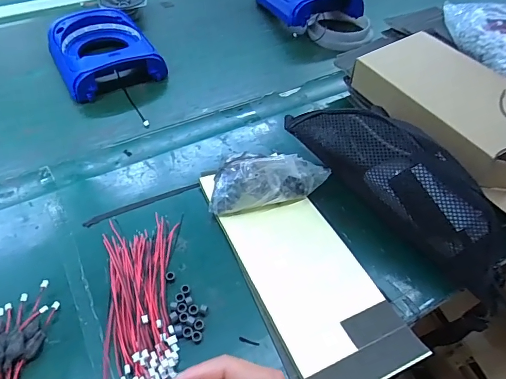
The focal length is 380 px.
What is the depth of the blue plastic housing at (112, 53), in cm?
72.0
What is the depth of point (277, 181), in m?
0.461
